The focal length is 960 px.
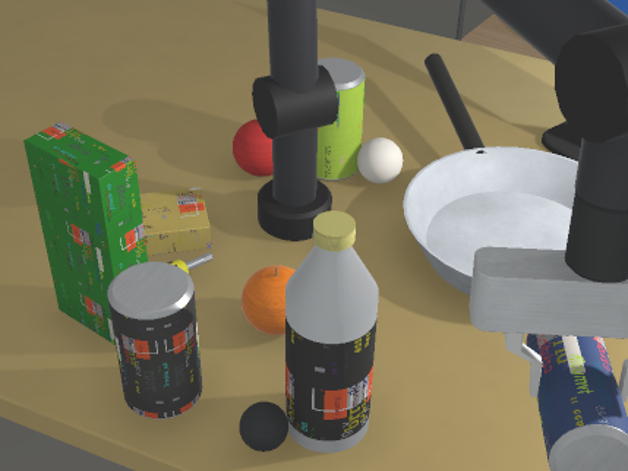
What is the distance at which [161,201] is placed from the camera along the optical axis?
994 mm

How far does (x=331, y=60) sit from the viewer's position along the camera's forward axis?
3.411 ft

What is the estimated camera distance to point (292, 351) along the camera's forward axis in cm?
72.5

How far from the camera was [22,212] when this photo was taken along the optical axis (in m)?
1.02

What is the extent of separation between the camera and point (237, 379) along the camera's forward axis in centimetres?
83.7

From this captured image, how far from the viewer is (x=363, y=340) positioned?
0.71 m

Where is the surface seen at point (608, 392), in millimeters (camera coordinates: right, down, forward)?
(182, 98, 586)

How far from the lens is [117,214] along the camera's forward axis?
2.555 ft

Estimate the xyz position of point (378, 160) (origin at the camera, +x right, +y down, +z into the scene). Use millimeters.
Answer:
(70, -81, 1038)

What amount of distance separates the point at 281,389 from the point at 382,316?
0.13m

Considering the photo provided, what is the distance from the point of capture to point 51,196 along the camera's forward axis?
804mm

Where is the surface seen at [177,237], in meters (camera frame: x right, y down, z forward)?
(-0.135, 0.002, 0.961)

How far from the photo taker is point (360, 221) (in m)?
1.02
